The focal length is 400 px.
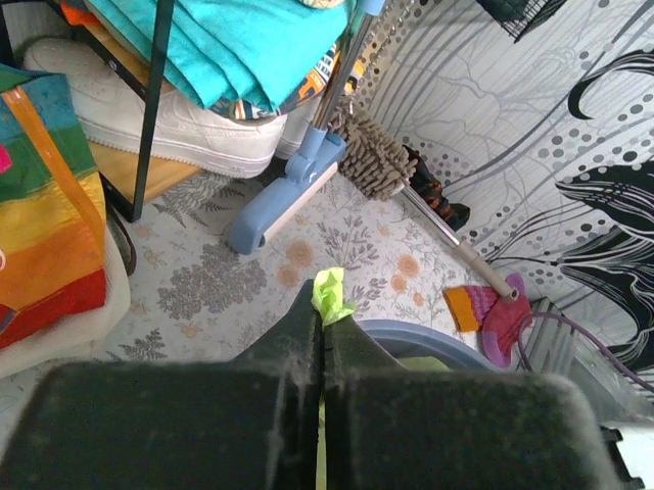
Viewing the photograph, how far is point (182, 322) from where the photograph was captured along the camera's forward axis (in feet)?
1.44

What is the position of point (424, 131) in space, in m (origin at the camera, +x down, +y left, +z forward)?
(-0.222, -0.180, 0.730)

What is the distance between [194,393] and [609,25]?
2.163 feet

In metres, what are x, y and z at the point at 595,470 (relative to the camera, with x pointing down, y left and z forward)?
(0.017, -0.020, 0.030)

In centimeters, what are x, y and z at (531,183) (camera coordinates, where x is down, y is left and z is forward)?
(-11.4, -34.3, 65.8)

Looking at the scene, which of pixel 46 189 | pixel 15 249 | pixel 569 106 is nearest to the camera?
pixel 15 249

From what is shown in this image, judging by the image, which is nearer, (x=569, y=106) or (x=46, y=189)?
(x=46, y=189)

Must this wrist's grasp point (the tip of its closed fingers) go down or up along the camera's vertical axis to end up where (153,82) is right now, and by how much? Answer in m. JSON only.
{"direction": "up", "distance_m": 0.141}

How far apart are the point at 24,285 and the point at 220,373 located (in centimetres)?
39.7

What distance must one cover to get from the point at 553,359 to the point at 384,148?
0.47 metres

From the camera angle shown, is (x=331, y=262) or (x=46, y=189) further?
(x=331, y=262)

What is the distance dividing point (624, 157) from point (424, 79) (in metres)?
0.33

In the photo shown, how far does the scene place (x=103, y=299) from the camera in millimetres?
371

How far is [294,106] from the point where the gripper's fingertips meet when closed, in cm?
28.0

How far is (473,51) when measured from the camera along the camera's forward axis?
0.61 m

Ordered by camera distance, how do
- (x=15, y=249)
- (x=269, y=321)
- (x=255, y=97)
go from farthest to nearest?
(x=269, y=321)
(x=15, y=249)
(x=255, y=97)

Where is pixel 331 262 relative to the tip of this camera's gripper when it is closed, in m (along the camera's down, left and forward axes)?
(0.001, -0.008, 0.417)

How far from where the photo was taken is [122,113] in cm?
42.7

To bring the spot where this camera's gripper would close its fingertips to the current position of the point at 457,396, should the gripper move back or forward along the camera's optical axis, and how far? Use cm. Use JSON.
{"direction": "back", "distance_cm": 11.6}

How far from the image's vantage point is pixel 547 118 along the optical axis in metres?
0.59

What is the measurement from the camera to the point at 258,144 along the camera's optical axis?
468mm

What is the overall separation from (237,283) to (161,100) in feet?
0.73

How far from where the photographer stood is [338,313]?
0.11 metres

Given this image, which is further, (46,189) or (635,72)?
(635,72)

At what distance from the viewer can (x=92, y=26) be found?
29.6 cm

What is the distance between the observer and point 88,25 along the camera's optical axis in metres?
0.29

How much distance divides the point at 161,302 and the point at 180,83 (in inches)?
9.63
